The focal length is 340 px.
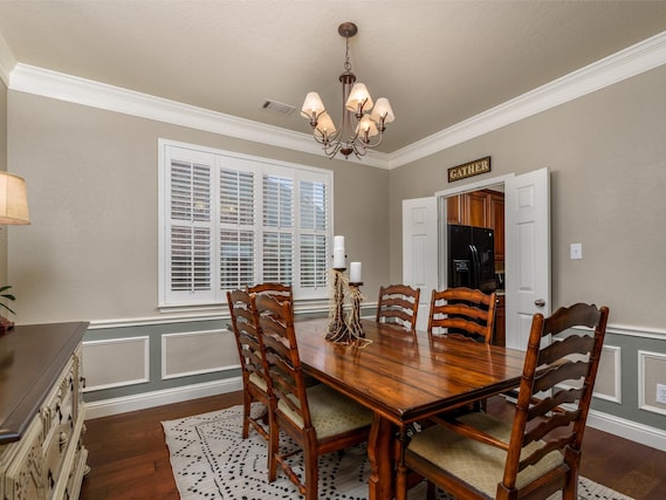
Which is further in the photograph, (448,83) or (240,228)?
(240,228)

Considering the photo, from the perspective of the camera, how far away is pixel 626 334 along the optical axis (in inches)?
92.9

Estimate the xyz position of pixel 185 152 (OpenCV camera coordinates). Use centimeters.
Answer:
(-138, -91, 326)

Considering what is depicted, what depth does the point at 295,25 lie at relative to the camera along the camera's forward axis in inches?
83.5

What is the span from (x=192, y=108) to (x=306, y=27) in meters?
1.59

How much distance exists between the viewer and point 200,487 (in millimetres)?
1878

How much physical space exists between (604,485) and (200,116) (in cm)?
403

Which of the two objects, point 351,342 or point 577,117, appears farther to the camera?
point 577,117

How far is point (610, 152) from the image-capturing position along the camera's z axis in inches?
97.0

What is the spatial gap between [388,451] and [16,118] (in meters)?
3.38

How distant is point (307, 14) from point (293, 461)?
268 cm

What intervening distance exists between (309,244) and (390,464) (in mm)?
2768

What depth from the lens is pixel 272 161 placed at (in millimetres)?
3708

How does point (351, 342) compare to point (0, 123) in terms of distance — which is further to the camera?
point (0, 123)

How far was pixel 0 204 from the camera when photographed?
1.59 m

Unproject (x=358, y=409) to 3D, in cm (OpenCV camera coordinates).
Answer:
(13, 80, 173)

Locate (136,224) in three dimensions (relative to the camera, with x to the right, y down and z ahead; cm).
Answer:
(-170, -22, 303)

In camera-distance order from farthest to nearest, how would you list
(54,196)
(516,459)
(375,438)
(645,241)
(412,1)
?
(54,196), (645,241), (412,1), (375,438), (516,459)

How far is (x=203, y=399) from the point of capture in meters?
3.17

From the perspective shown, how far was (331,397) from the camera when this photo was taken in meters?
1.83

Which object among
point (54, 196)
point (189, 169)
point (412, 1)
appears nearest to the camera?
point (412, 1)

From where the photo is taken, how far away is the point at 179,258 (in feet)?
10.5

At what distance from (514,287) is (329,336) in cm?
186
